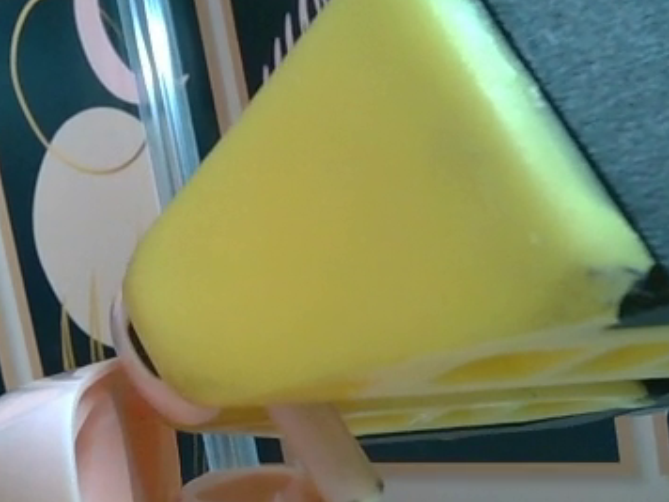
Please report the distance between the lens and the point at column 472, row 420. Give it in centimeters. Just the number. 9.4
Is the point at column 29, row 141 farther from the camera than the point at column 207, row 296? Yes.
Range to the point at column 83, row 94? Give it in centimeters. Just the number. 73.9
Need depth of the point at column 42, row 429 from the camera. Give it in centimeters. Just the number. 6.4
